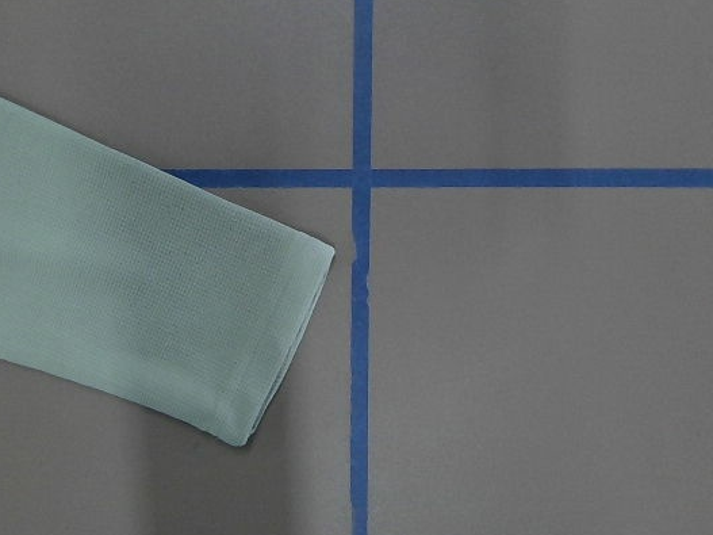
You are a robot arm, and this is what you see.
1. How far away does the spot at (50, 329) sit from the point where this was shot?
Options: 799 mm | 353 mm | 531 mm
353 mm
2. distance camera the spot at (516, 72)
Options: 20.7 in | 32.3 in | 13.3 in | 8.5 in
13.3 in
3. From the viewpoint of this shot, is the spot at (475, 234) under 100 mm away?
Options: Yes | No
No
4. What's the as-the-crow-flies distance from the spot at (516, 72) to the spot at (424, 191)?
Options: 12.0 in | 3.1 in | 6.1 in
3.1 in
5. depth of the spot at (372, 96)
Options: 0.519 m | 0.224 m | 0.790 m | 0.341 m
0.341 m
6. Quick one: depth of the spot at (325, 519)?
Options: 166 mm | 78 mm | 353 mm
353 mm
